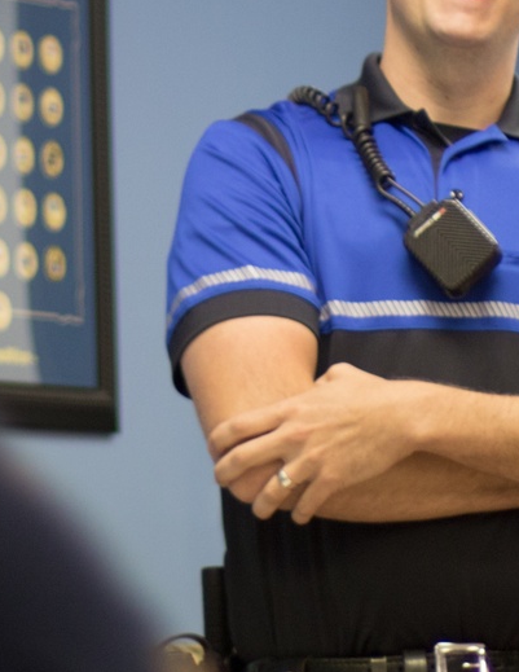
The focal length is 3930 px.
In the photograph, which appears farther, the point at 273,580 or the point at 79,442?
the point at 79,442

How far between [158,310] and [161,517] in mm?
324

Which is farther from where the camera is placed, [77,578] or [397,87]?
[397,87]

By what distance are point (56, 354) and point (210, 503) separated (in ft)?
1.62

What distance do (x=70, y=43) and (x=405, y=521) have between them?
2.32m

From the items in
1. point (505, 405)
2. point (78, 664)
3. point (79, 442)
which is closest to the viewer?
point (78, 664)

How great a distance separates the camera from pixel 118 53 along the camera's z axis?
20.2 feet

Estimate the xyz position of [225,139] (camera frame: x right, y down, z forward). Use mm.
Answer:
(-35, -205, 4097)

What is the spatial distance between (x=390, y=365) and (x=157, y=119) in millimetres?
2346

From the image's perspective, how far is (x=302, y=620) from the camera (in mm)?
3817

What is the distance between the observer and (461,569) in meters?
3.83

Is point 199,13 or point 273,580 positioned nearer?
point 273,580

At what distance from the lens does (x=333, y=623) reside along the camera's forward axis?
3.81 m

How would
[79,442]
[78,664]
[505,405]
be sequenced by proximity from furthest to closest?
[79,442]
[505,405]
[78,664]

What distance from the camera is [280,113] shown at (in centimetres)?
421

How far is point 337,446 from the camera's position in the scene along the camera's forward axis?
3693mm

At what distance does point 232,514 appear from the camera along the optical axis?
3.96 meters

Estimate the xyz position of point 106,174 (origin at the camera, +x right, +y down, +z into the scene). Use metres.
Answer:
(-0.23, -0.25, 6.05)

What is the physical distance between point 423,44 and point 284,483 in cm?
72

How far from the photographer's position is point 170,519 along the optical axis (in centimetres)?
616

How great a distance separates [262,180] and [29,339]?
1844 millimetres

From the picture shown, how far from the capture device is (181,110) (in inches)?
248

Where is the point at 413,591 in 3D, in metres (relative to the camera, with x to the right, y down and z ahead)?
(0.15, 0.25, 3.82)
